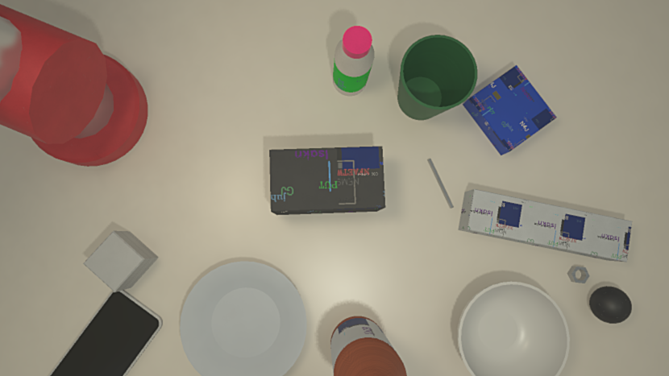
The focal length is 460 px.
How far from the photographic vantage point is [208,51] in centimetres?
58.2

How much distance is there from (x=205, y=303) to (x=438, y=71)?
1.285 feet

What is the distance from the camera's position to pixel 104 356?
53.1 centimetres

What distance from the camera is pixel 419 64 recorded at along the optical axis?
552 mm

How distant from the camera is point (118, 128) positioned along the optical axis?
0.533 m

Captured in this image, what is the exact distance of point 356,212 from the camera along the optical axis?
56.1 cm

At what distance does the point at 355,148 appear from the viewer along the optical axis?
19.61 inches

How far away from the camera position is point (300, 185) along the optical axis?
1.613ft

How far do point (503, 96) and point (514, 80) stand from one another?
24 mm

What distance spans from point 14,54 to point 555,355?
0.603 metres

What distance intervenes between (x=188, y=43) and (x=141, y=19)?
68 millimetres

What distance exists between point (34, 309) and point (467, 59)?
0.575 m

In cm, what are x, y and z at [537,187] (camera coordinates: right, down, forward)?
(25.3, -0.1, 57.7)

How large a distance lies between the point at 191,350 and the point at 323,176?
251 mm

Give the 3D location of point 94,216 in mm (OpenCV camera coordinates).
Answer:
(-290, 34, 555)

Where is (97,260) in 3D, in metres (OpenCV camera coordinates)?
(-0.260, 0.079, 0.504)

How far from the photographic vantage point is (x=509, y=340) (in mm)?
552

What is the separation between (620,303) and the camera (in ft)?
1.716
